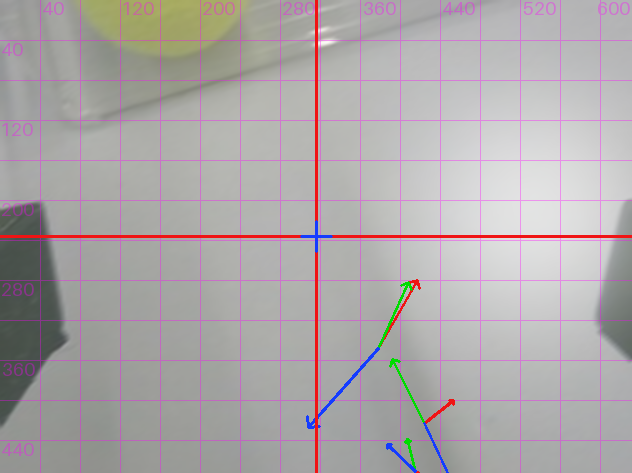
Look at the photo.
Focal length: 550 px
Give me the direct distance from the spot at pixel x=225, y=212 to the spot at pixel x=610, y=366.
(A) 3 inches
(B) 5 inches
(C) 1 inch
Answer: B
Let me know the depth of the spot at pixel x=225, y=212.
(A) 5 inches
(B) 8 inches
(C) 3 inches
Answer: B
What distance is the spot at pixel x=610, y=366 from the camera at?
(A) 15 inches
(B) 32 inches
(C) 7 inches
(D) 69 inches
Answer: C
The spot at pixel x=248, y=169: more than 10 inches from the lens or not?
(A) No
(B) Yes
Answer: A
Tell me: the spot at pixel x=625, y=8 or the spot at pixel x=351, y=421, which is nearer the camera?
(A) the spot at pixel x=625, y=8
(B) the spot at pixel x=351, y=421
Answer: B
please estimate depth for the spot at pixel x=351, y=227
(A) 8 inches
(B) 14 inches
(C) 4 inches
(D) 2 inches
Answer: A
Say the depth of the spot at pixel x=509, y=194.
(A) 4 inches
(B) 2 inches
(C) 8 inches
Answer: C
